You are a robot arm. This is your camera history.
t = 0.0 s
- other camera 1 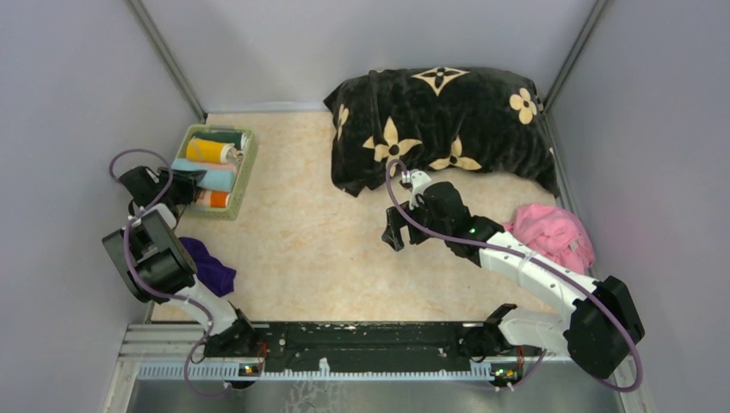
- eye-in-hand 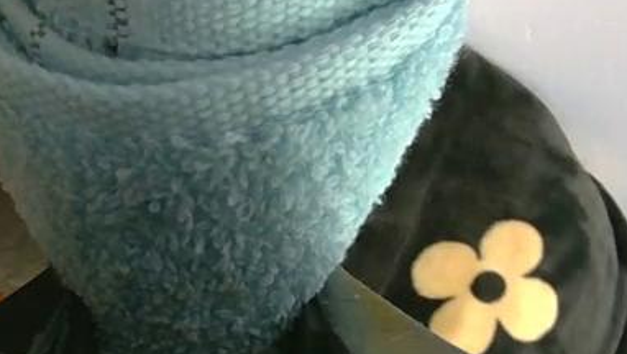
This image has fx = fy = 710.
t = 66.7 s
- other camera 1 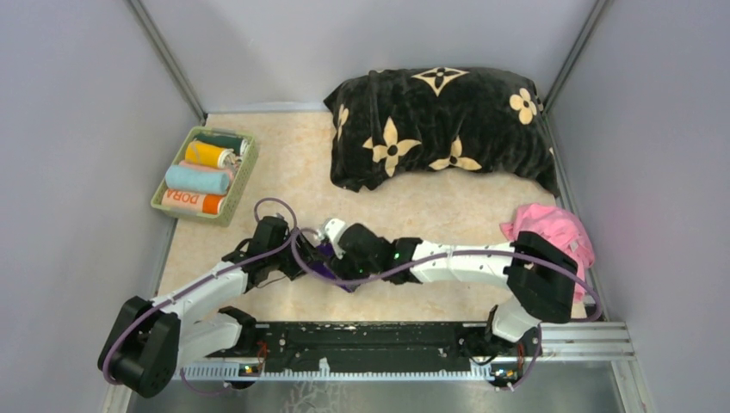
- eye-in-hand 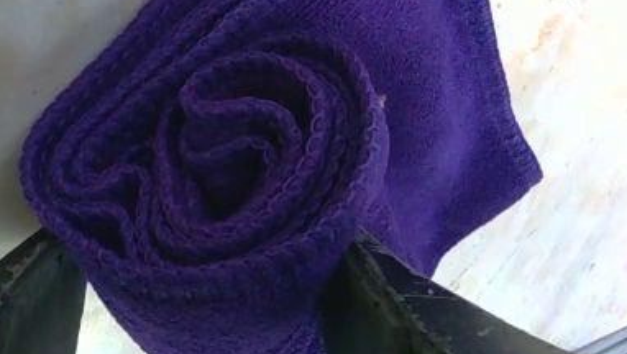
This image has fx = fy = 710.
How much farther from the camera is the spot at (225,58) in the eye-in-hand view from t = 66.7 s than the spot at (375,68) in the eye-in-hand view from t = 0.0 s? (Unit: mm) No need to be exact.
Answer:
55 millimeters
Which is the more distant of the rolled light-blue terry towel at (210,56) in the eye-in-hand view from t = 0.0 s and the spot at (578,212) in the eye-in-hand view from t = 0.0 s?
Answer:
the spot at (578,212) in the eye-in-hand view from t = 0.0 s
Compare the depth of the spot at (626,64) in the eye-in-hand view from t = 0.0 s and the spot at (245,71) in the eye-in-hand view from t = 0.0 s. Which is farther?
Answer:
the spot at (626,64) in the eye-in-hand view from t = 0.0 s
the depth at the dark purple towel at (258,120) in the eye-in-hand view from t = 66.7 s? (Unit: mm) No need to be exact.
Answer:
129 millimeters
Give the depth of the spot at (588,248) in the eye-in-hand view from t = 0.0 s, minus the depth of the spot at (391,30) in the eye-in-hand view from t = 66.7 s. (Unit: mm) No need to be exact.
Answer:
397 millimeters
